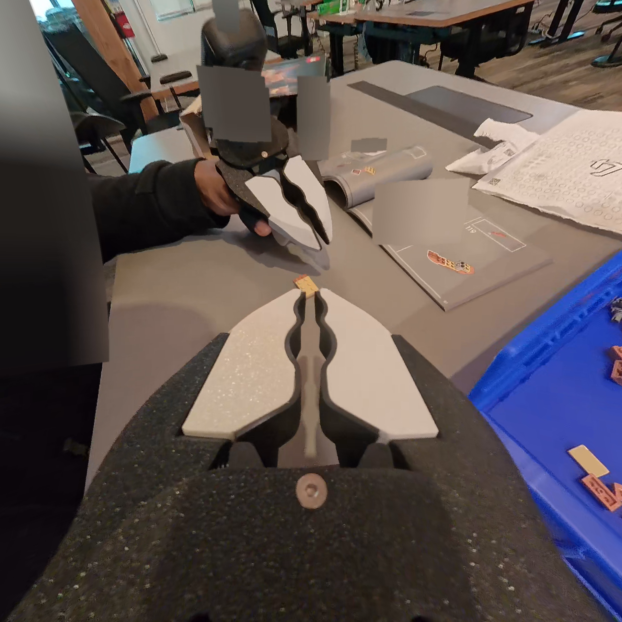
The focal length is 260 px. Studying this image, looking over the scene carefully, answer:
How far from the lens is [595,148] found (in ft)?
0.991

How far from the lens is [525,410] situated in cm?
18.0

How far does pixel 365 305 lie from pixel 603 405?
0.177 meters

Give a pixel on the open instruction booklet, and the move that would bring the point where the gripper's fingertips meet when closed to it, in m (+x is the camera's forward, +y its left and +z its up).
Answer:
(478, 269), offset (0.115, -0.166, 0.032)

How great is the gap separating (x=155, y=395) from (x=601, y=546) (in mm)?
176

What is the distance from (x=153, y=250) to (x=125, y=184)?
0.084 m

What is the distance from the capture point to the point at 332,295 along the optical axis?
4.70 inches

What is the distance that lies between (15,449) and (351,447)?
0.761 ft

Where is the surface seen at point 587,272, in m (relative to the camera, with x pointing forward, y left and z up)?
(0.240, -0.255, 0.035)

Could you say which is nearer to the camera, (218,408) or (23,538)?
(218,408)

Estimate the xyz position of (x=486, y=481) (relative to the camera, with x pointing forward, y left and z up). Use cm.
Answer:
(5.5, -3.7, -3.6)

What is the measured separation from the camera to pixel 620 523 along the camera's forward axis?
14.1cm

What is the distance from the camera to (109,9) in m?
1.925

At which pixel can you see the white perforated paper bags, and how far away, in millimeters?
[555,175], 298 millimeters

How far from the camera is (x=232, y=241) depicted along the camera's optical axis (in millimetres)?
350

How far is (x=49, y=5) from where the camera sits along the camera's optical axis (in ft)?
11.511

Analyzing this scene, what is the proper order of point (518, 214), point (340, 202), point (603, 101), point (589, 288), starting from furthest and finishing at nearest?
point (603, 101), point (340, 202), point (518, 214), point (589, 288)

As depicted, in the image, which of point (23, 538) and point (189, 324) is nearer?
point (23, 538)

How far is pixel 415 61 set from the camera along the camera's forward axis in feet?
7.630

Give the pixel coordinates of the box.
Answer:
(296,72)
